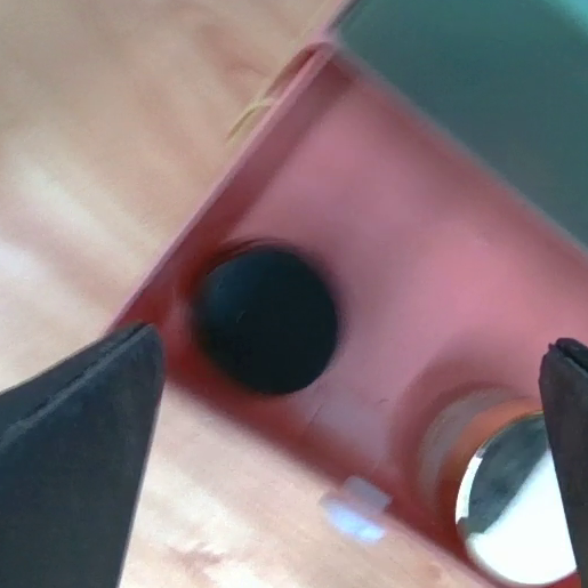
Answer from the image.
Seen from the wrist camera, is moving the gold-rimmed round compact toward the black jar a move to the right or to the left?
left
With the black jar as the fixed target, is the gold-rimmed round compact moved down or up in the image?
up
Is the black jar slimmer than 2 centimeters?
No
